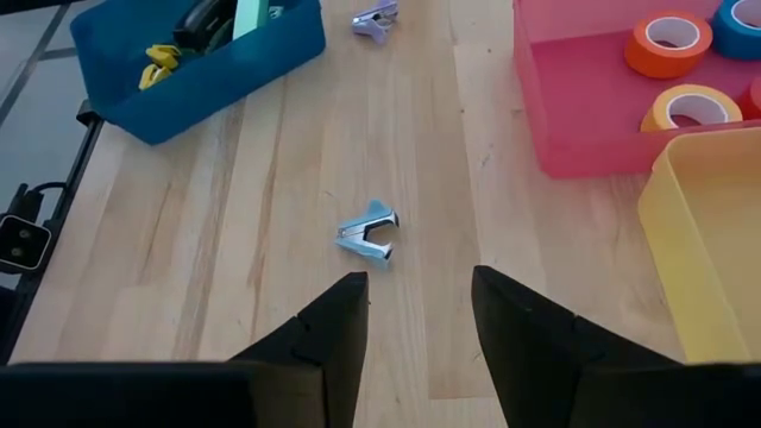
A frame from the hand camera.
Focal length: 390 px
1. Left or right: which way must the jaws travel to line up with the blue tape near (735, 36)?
Right!
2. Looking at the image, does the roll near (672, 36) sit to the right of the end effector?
Yes
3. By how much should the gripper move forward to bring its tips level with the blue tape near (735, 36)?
Around 27.9 cm forward.
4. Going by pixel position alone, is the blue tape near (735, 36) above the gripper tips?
Yes.
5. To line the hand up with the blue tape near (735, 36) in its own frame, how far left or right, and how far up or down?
Move the gripper 30.3 cm right and 8.6 cm up.
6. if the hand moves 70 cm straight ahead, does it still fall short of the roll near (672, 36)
No
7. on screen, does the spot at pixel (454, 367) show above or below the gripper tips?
In the shot, the spot at pixel (454, 367) is below the gripper tips.
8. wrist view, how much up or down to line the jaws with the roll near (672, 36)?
Should be 8.8 cm up.
